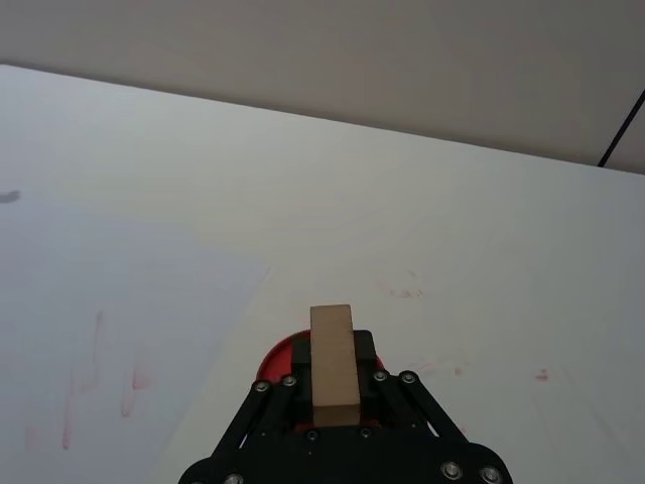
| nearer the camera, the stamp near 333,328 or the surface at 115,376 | the stamp near 333,328 |
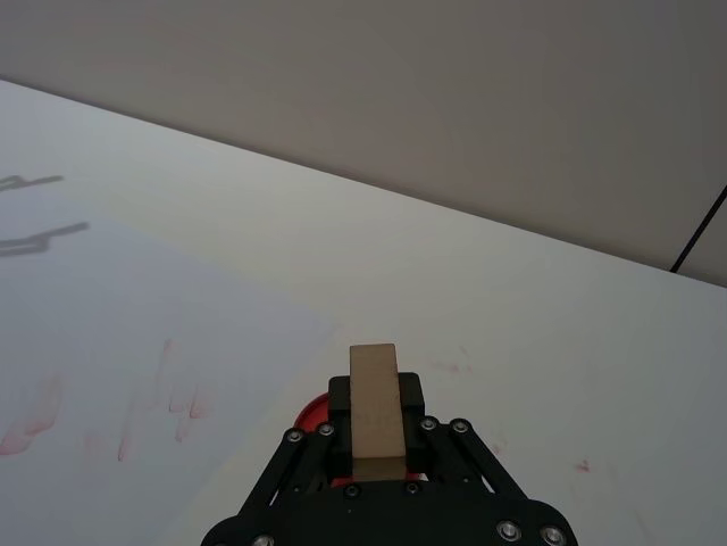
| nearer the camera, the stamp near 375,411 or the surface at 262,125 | the stamp near 375,411 |
